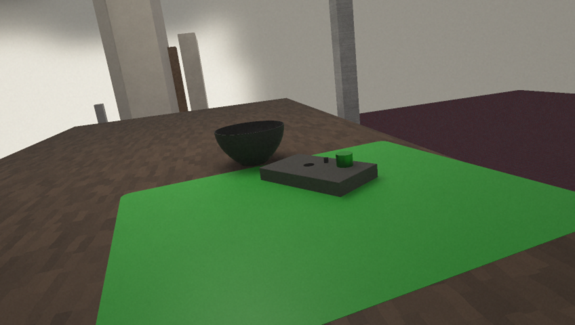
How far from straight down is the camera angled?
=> about 75°
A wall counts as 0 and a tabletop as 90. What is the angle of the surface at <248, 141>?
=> about 14°
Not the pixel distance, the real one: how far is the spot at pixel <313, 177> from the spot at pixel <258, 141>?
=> about 138 mm
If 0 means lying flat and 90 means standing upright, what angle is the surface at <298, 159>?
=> about 0°
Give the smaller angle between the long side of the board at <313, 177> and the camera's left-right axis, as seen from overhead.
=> about 45°
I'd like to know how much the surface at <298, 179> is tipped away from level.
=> about 90°
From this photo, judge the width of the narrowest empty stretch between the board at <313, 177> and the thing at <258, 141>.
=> about 36 mm
